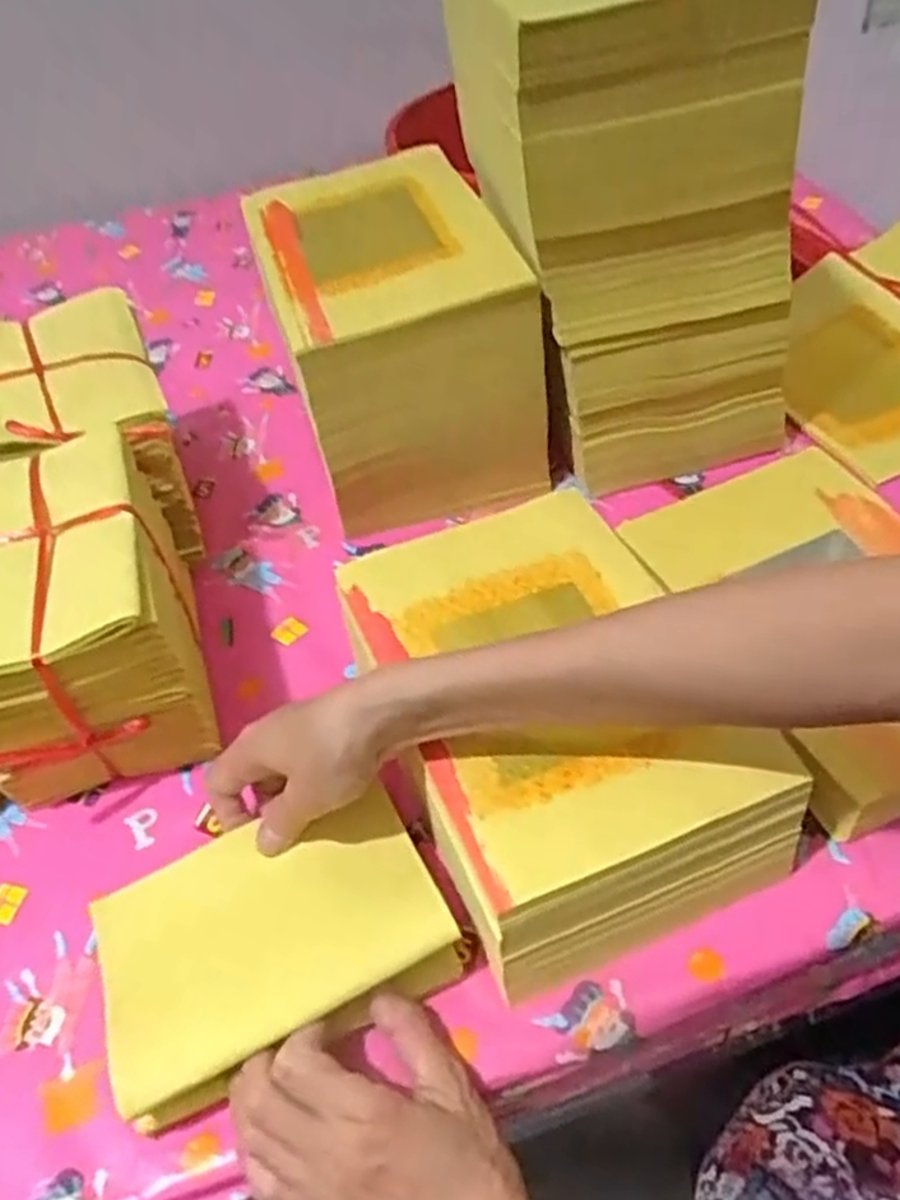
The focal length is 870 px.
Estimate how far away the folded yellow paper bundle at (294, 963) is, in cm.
42.6
